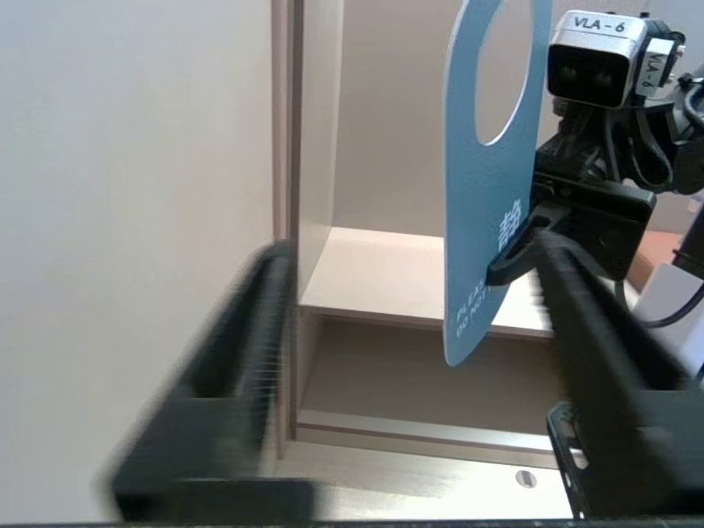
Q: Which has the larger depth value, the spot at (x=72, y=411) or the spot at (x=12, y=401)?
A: The spot at (x=72, y=411)
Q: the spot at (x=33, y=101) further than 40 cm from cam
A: No
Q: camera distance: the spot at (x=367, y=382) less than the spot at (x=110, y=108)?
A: No
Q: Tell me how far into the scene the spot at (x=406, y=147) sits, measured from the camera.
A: About 134.4 cm
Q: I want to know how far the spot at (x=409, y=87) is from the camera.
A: About 127.8 cm
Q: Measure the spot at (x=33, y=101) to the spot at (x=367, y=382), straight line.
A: About 113.9 cm
